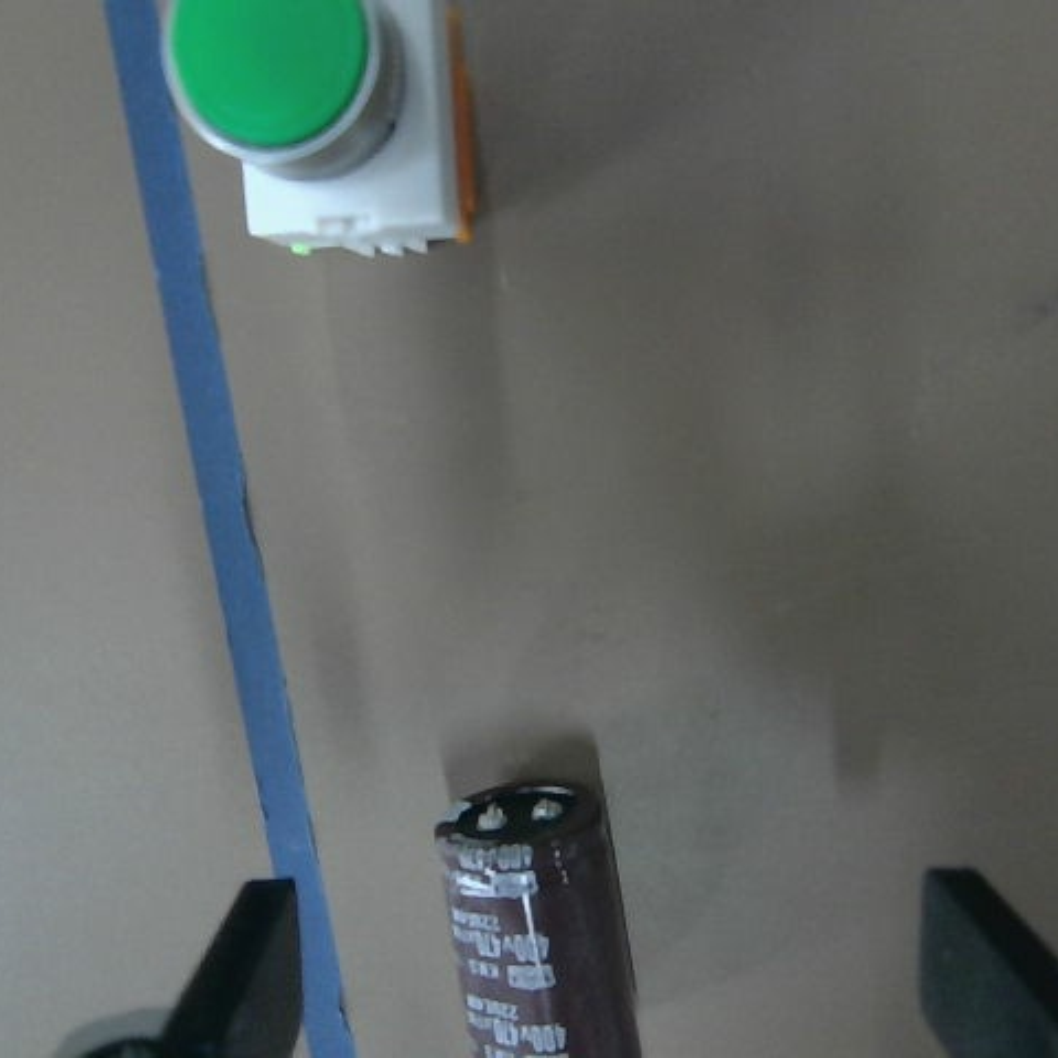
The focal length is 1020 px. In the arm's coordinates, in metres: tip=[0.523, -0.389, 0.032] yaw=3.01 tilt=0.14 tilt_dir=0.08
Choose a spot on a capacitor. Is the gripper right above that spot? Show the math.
Capacitor: pixel (523, 847)
Going straight down, the gripper lands at: (605, 857)
Offset right in the picture: about -0.013 m
Offset up in the picture: about 0.005 m
Picture right, in the arm's axes = (cos(yaw), sin(yaw)) = (cos(3.01), sin(3.01)) = (-0.991, 0.131)
Picture up, in the arm's axes = (-sin(yaw), cos(yaw)) = (-0.131, -0.991)
Move = offset right * picture right + offset up * picture up = -0.013 * (-0.991, 0.131) + 0.005 * (-0.131, -0.991) = (0.012, -0.007) m
Target = tip + move = (0.523, -0.389) + (0.012, -0.007) = (0.535, -0.396) m
Length of the move = sqrt(0.012^2 + (-0.007)^2) = 0.014 m
Lined up (within 0.02 m)? 0.014 < 0.02, so yes
